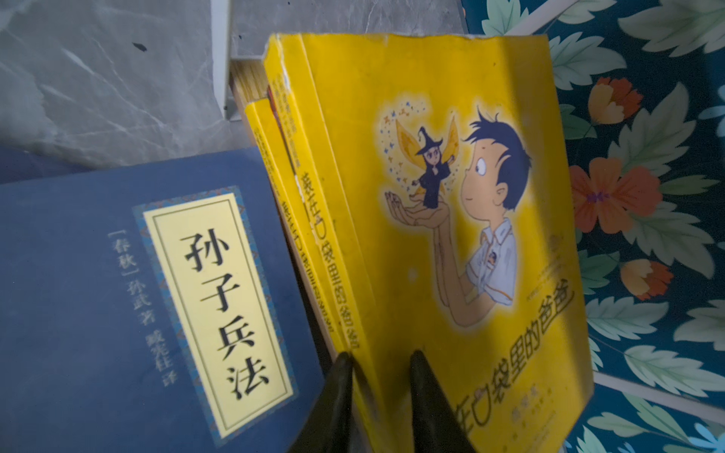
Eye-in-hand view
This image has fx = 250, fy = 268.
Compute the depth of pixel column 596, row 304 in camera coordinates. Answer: Approximately 27.9 centimeters
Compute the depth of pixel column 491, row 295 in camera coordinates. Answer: Approximately 11.9 centimeters
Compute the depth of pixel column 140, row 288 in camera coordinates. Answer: Approximately 9.2 centimeters
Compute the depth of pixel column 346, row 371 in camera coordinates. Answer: Approximately 8.1 centimeters
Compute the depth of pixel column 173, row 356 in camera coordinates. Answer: Approximately 9.7 centimeters
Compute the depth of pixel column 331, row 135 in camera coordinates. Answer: Approximately 8.0 centimeters
